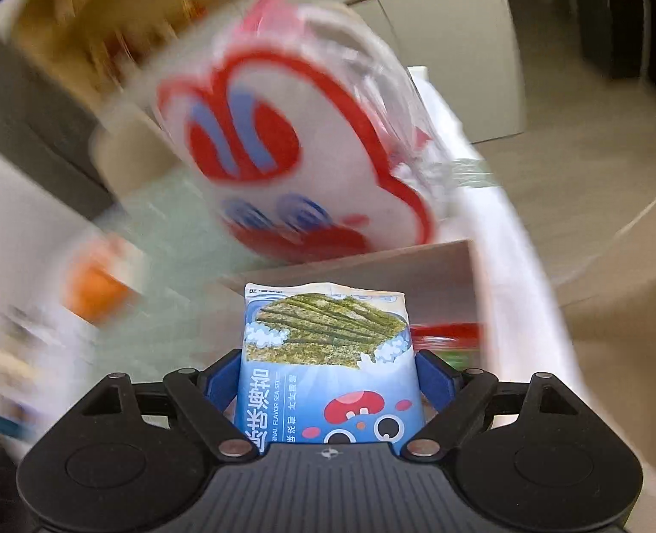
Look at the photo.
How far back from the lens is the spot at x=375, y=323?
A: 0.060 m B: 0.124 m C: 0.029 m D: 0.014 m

B

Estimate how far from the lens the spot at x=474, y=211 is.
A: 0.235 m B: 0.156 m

A

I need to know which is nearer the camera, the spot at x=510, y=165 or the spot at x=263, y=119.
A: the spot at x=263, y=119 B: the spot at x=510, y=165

A

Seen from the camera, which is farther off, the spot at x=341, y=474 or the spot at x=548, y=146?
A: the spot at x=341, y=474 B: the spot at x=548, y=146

B

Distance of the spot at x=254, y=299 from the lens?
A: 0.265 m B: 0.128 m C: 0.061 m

B

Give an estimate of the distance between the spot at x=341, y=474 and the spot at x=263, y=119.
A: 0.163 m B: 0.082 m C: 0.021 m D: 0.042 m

A

